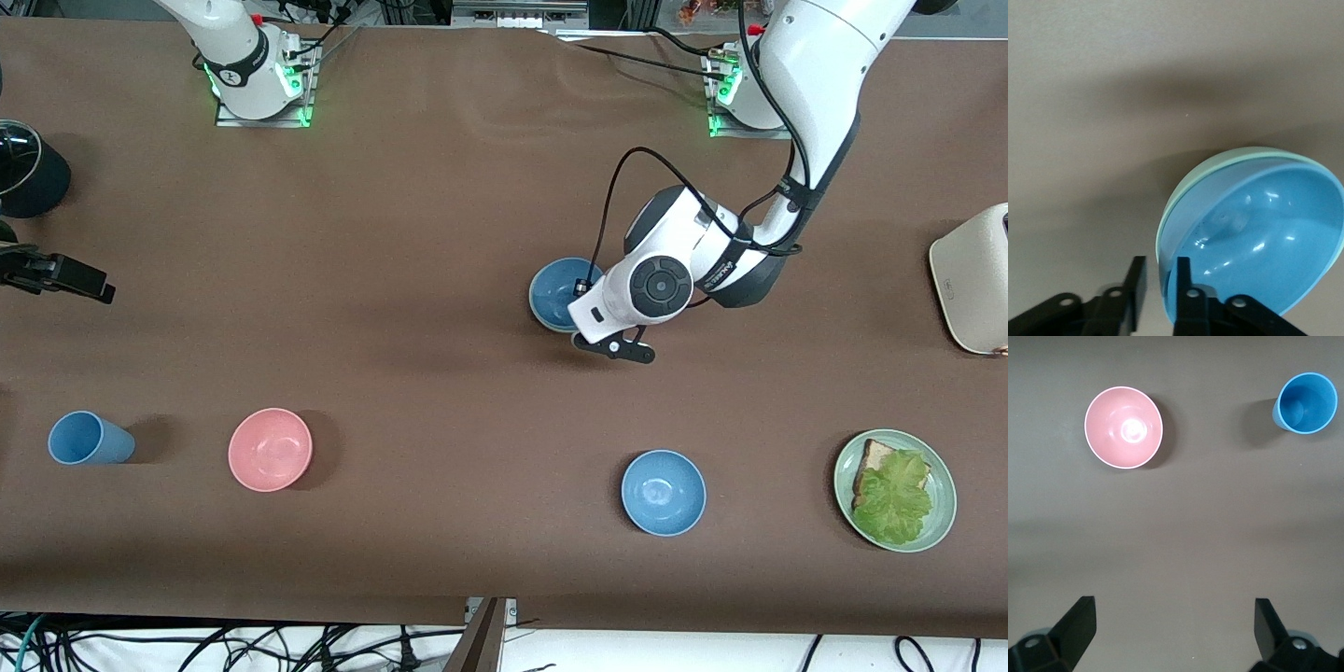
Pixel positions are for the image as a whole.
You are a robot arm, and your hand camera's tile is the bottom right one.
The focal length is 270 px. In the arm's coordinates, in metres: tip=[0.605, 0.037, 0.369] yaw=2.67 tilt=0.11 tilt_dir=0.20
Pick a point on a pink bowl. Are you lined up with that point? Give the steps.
Pink bowl: at (1124, 427)
Spot straight below the gripper: (1204, 500)
Gap right in the picture ~ -0.148 m
Gap up in the picture ~ 0.140 m
Picture right, in the arm's axes = (cos(yaw), sin(yaw)) = (cos(2.67), sin(2.67)) = (-0.891, 0.454)
Picture up, in the arm's axes = (-sin(yaw), cos(yaw)) = (-0.454, -0.891)
Move = gap right * picture right + gap up * picture up = -0.148 * (-0.891, 0.454) + 0.140 * (-0.454, -0.891) = (0.068, -0.192) m
Target = tip + move = (0.605, 0.037) + (0.068, -0.192) = (0.673, -0.155) m
Length of the move = sqrt(0.068**2 + (-0.192)**2) = 0.204 m
Lined up (within 0.02 m)? 0.204 >= 0.02, so no
